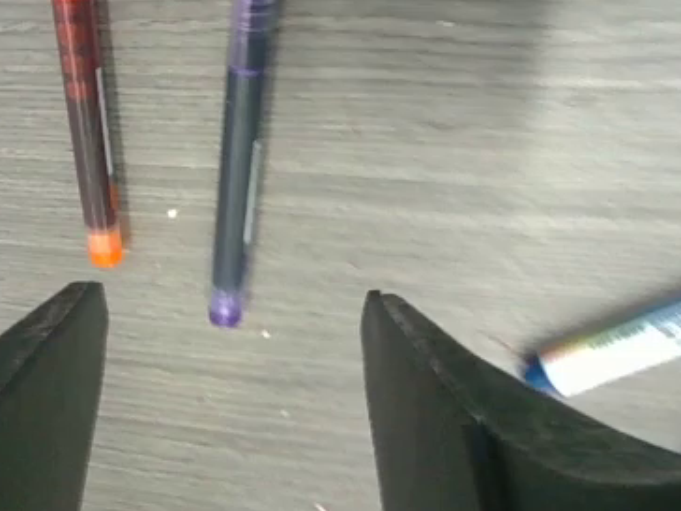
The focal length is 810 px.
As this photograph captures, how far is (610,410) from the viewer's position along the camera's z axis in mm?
232

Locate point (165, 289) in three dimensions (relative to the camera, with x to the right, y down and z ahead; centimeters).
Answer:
(-5.2, 1.0, 23.3)

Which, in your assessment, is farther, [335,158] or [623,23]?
[335,158]

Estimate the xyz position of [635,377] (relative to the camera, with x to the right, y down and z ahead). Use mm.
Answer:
(76, 32, 225)

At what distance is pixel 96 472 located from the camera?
28.2cm

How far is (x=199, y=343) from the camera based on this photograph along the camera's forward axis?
0.24 m

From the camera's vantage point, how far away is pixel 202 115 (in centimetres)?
20.2

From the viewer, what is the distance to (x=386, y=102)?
0.634 feet

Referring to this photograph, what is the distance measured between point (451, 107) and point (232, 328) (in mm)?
92

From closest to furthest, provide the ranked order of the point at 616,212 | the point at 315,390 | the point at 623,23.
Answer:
1. the point at 623,23
2. the point at 616,212
3. the point at 315,390

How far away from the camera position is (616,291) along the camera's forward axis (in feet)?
0.69

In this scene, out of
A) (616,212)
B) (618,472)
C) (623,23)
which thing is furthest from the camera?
(616,212)

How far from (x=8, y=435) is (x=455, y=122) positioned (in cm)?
13.4

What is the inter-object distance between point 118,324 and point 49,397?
140 millimetres

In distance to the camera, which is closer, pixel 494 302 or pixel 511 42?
pixel 511 42

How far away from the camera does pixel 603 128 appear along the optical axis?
0.19m

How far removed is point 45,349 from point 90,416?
0.04 metres

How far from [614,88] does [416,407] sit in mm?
108

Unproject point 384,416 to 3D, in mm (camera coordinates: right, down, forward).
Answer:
(6, 25, 129)

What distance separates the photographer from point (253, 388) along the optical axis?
249mm

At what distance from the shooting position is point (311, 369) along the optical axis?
0.24 metres

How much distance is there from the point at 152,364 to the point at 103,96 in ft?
0.30
